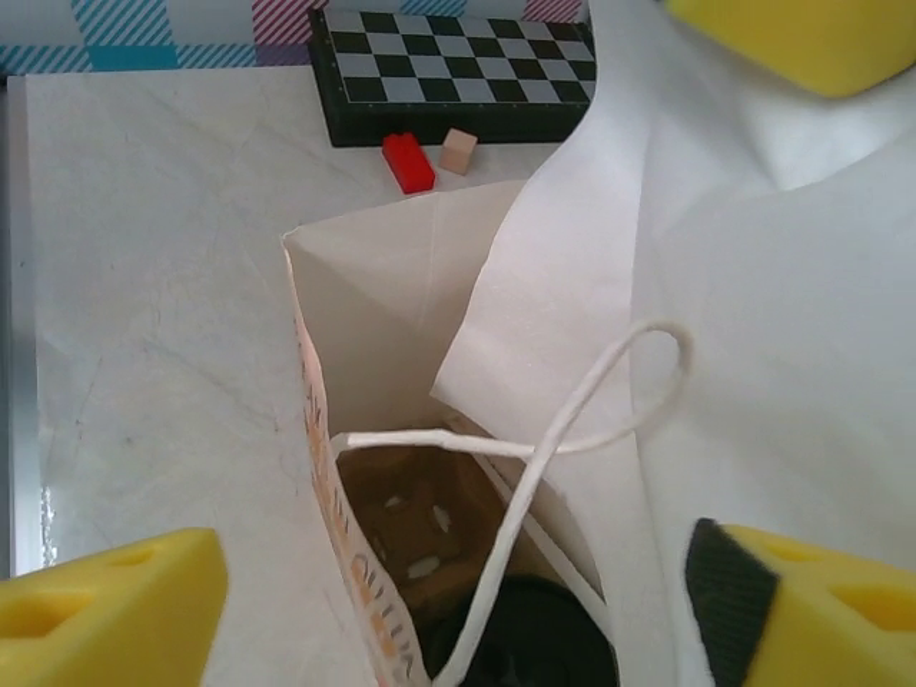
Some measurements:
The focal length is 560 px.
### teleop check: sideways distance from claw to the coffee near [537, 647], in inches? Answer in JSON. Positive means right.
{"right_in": 1.5}

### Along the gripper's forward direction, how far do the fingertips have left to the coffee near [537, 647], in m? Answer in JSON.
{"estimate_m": 0.102}

